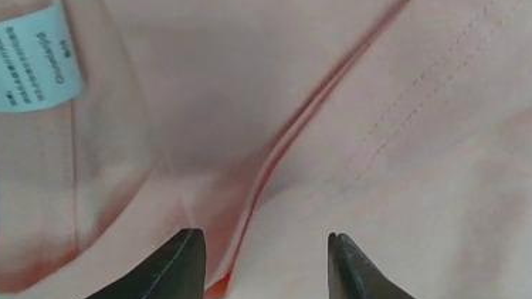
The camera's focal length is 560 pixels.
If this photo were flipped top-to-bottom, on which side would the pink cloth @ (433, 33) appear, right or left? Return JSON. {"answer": "right"}
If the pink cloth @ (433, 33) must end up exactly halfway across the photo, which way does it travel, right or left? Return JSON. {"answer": "left"}
